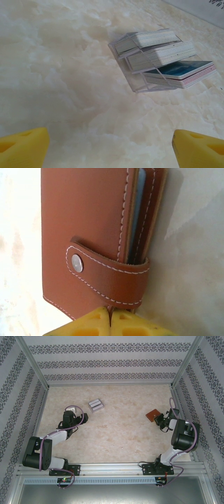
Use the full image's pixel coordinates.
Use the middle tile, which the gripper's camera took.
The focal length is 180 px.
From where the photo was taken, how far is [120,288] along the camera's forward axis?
0.246 feet

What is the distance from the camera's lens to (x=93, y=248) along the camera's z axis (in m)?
0.085

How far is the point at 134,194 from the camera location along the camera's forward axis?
0.215ft

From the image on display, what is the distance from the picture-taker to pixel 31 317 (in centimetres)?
20.9

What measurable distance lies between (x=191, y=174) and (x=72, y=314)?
105mm

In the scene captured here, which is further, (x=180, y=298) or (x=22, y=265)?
(x=22, y=265)

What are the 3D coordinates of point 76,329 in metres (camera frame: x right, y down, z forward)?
(-0.014, 0.031, 0.070)

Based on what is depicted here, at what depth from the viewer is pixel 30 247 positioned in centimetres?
17.0

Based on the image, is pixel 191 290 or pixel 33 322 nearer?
pixel 191 290

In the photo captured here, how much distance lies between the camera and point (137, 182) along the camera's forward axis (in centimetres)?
6.5

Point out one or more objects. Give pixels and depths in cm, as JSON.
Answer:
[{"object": "brown card holder", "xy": [85, 226], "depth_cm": 8.6}]

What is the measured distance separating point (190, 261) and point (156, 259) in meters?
0.015

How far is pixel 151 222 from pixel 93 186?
30 mm

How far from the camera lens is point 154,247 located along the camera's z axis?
0.081m

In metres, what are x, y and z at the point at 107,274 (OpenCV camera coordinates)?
(-0.002, 0.010, 0.076)

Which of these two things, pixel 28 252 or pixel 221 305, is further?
pixel 28 252

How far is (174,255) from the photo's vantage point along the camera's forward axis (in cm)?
7.6
